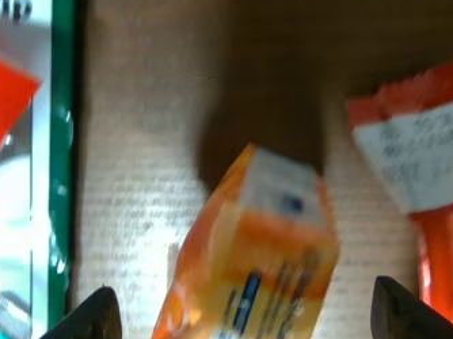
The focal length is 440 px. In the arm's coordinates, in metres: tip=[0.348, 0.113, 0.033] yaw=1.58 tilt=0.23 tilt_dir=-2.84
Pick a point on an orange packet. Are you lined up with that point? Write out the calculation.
Orange packet: at (259, 251)
Spot straight below the gripper: (235, 321)
Error right in the image: about 0.005 m
Error up in the image: about 0.019 m
Image right, in the arm's axes = (cos(yaw), sin(yaw)) = (cos(1.58), sin(1.58)) = (-0.009, 1.000)
Image up, in the arm's axes = (-sin(yaw), cos(yaw)) = (-1.000, -0.009)
Move = error right * image right + error up * image up = 0.005 * (-0.009, 1.000) + 0.019 * (-1.000, -0.009) = (-0.019, 0.005) m
New position = tip + move = (0.348, 0.113) + (-0.019, 0.005) = (0.329, 0.118) m
Distance to move = sqrt((-0.019)^2 + 0.005^2) = 0.01965 m
Lined up (within 0.02 m)? 0.01965 < 0.02, so yes
